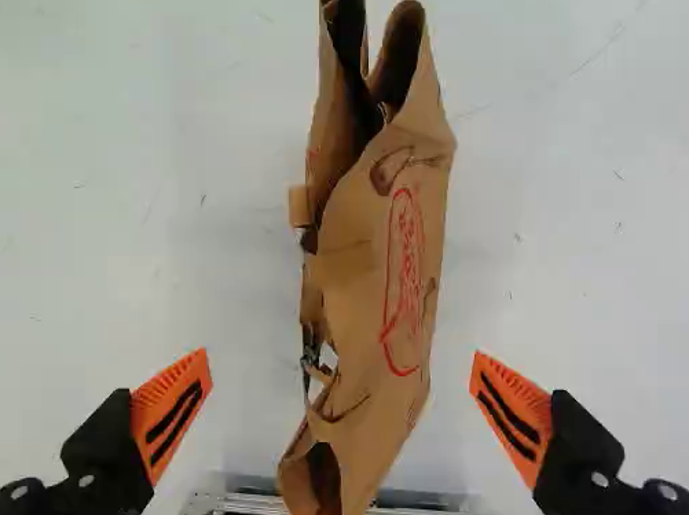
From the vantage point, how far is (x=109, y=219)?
48.1 centimetres

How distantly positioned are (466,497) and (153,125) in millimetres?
838

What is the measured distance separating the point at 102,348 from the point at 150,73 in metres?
0.43

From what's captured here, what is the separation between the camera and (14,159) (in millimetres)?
462

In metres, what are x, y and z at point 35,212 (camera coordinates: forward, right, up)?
(0.478, -0.456, 0.067)

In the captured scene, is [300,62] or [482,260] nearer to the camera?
[300,62]

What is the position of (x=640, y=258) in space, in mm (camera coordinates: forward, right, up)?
(502, 452, -3)

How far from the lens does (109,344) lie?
20.73 inches

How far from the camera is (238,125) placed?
454mm

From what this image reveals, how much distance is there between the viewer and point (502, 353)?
0.54m

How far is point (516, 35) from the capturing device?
1.429 feet

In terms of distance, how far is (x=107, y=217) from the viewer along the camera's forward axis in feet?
1.58

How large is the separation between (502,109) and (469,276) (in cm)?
23.2

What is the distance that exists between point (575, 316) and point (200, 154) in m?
0.62

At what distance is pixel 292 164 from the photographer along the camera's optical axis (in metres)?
0.47

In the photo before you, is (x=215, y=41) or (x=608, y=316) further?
(x=608, y=316)

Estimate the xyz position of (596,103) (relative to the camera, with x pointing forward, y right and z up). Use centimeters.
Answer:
(45.4, 33.3, 20.2)

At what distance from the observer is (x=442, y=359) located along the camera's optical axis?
0.54 m

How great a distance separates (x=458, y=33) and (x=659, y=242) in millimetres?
424

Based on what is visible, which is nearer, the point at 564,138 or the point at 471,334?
the point at 564,138

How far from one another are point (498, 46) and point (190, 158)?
42.6cm
